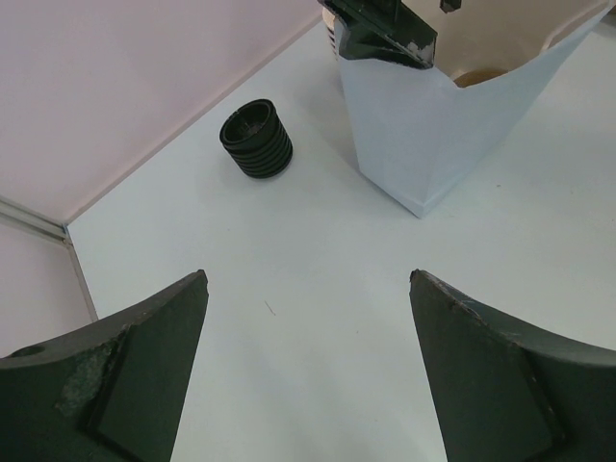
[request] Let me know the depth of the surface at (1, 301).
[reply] 51.3 cm
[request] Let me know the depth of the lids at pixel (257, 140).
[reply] 50.5 cm
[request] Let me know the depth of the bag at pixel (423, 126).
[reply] 31.4 cm
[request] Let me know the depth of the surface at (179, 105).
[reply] 68.0 cm
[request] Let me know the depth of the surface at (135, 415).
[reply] 8.9 cm
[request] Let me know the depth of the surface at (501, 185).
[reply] 47.3 cm
